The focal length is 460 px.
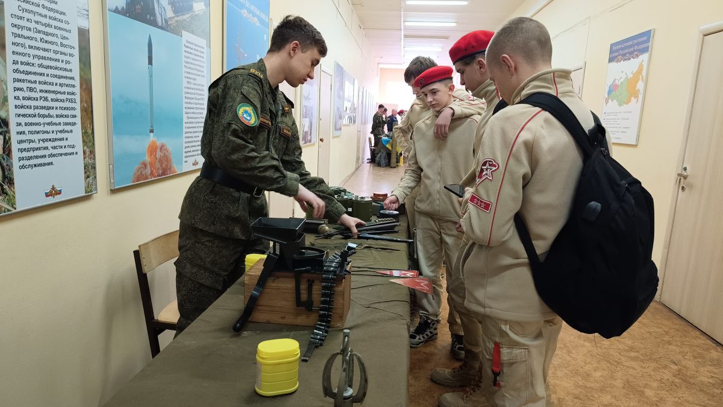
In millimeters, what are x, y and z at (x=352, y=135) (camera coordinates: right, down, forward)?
(-184, -1436, 9703)

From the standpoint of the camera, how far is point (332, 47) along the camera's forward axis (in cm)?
611

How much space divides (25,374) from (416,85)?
2479 millimetres

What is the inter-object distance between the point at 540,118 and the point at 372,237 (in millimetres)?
973

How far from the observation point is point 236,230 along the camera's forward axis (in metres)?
1.55

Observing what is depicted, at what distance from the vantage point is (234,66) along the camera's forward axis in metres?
2.88

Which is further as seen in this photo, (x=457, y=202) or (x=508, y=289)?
(x=457, y=202)

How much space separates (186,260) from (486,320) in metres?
1.02

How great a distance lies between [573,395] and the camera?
2.22m

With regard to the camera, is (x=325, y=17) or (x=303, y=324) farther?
(x=325, y=17)

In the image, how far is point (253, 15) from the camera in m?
3.19

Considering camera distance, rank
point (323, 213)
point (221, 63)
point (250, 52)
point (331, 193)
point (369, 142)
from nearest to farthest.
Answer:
point (323, 213), point (331, 193), point (221, 63), point (250, 52), point (369, 142)

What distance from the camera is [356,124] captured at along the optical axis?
1026 centimetres

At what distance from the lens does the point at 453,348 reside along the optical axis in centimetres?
253

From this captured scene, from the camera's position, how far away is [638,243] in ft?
3.88

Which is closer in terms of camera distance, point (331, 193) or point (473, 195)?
point (473, 195)

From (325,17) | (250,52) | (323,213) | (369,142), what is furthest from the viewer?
(369,142)

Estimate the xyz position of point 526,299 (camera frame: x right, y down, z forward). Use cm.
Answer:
(48, 28, 133)

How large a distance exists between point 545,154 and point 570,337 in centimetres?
208

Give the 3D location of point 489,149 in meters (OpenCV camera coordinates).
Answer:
(0.36, -0.15, 1.28)

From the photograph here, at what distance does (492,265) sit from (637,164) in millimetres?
3188

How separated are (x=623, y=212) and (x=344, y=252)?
724mm

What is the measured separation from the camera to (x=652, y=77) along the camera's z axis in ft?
12.1
